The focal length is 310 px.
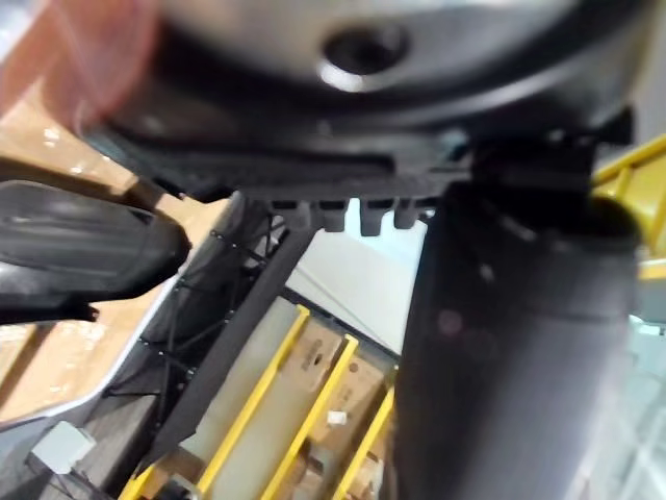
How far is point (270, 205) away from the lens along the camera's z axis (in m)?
0.088

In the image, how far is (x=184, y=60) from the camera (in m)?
0.043

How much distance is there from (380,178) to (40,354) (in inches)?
21.13

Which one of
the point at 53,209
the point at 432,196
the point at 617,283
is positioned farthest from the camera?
the point at 53,209

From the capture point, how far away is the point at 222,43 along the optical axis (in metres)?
0.041

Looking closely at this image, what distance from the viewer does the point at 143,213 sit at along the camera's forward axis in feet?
1.373

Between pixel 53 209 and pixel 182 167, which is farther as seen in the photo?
pixel 53 209

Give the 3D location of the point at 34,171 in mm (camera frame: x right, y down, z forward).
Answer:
(-281, -87, 279)

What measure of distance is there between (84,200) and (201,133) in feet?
1.248

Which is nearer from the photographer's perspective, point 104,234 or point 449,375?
point 449,375

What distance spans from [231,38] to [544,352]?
62mm

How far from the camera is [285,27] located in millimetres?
40

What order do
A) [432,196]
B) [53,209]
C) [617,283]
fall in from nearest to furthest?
[617,283]
[432,196]
[53,209]

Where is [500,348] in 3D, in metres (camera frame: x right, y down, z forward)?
(0.024, 0.013, 0.050)

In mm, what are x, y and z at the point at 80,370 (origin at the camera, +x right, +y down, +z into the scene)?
(-420, 160, 493)

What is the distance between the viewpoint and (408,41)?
41mm

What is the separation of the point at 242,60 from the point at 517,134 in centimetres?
4.3

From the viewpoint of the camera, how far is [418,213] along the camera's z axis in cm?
9.6

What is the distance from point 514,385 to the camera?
4.9cm

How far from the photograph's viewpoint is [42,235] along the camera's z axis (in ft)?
0.991

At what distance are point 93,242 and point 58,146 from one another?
113 millimetres

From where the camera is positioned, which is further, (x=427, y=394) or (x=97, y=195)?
(x=97, y=195)

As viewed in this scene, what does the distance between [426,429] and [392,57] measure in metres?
0.063
